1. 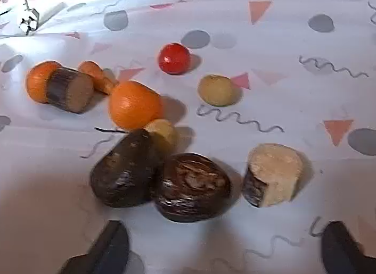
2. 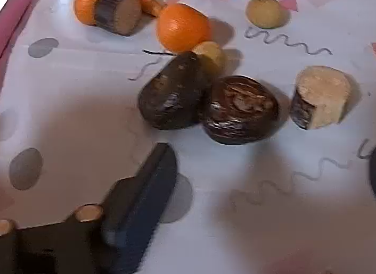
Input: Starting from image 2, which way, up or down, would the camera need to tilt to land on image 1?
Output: up
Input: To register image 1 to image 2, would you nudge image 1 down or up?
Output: up
